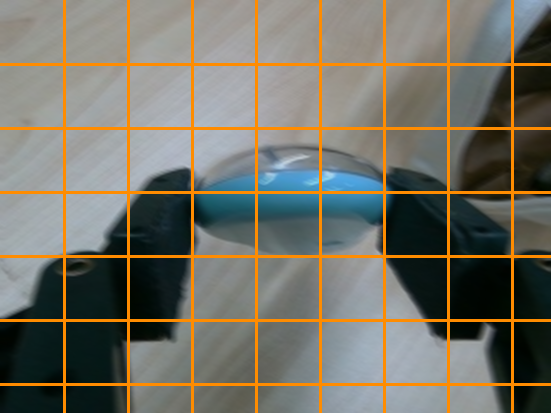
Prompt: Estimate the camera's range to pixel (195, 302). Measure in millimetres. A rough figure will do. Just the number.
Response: 162

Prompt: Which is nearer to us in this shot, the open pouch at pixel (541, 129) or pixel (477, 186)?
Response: pixel (477, 186)

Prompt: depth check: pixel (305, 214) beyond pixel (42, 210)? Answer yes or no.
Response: no

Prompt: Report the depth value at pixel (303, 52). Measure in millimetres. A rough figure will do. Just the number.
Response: 239

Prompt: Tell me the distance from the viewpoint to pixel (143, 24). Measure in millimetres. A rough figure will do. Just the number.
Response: 229

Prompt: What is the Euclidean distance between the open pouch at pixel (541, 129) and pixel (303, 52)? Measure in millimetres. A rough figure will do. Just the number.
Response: 153

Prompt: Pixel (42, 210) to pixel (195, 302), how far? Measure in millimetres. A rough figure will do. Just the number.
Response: 84

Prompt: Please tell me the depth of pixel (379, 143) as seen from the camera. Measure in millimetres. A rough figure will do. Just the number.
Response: 217

